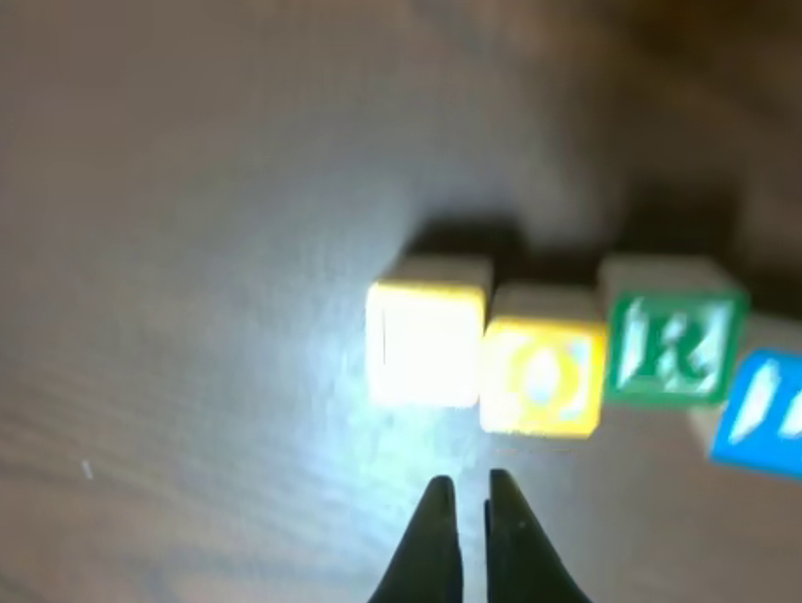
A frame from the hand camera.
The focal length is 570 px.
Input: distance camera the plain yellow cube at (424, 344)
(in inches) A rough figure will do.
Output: about 6 in
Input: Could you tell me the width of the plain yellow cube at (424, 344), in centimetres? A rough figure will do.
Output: about 3 cm
